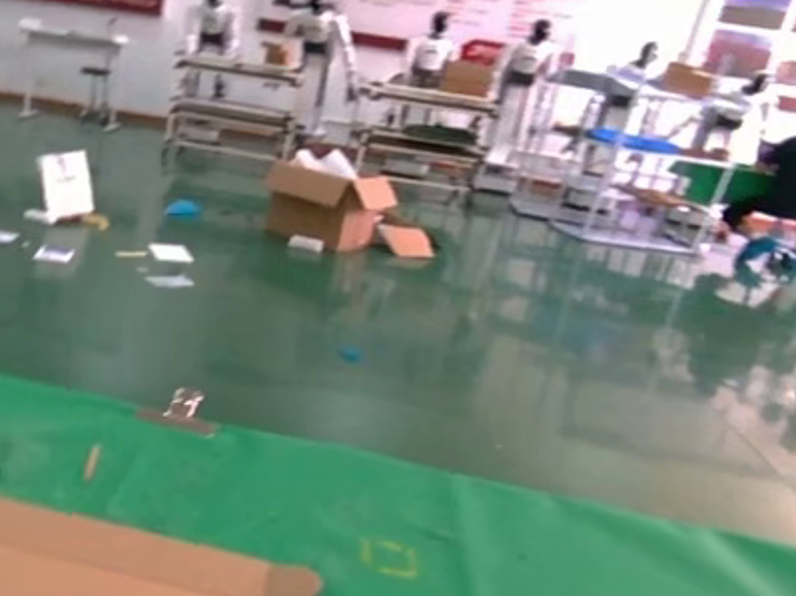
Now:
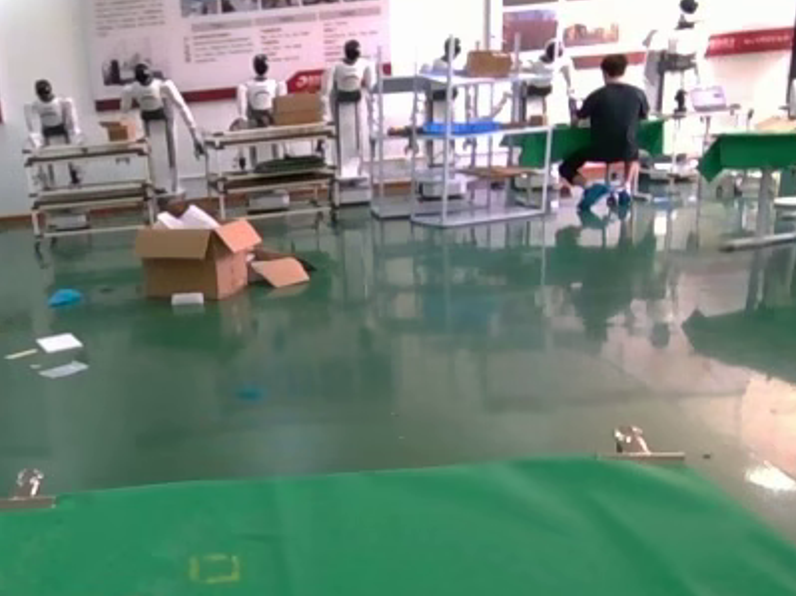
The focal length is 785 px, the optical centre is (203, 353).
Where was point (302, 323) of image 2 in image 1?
[407, 298]
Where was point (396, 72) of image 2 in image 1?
[578, 65]
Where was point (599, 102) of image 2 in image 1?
[793, 151]
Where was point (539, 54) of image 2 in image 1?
[743, 83]
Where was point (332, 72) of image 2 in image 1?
[512, 49]
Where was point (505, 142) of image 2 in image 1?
[675, 168]
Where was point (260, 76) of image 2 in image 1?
[435, 34]
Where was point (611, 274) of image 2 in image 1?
[743, 335]
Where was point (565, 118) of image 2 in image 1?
[750, 159]
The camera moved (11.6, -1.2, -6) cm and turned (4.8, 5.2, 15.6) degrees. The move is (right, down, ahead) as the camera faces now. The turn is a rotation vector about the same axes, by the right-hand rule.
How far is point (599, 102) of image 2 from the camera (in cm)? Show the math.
Same point in image 1: (793, 151)
Lens distortion: too large to triangulate
Estimated depth ~ 581.2 cm
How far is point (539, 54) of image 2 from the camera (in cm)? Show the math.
Same point in image 1: (743, 83)
Lens distortion: too large to triangulate
Estimated depth ~ 635.1 cm
